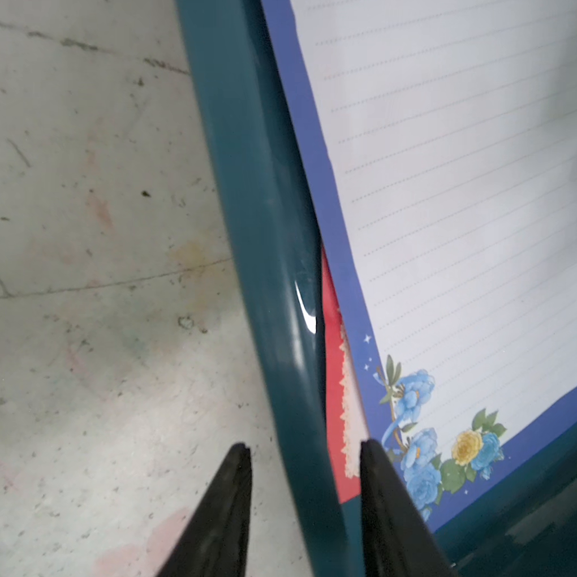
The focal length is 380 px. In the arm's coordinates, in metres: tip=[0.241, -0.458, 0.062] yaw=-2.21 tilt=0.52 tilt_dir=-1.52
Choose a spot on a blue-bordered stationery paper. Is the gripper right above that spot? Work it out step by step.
Blue-bordered stationery paper: pixel (450, 30)
Going straight down, the gripper lands at: (255, 384)
Gap right in the image ≈ 0.069 m
Gap up in the image ≈ 0.115 m
Image right, in the arm's axes = (cos(yaw), sin(yaw)) = (cos(-2.21), sin(-2.21)) = (-0.597, -0.803)
Image up, in the arm's axes = (-sin(yaw), cos(yaw)) = (0.803, -0.597)
Move = gap right · image right + gap up · image up = 0.069 · (-0.597, -0.803) + 0.115 · (0.803, -0.597) = (0.051, -0.124) m
Goal = tip + move = (0.241, -0.458) + (0.051, -0.124) = (0.292, -0.582) m
Distance to move = √(0.051² + (-0.124)²) = 0.134 m
Lined up (within 0.02 m)? 0.134 ≥ 0.02, so no
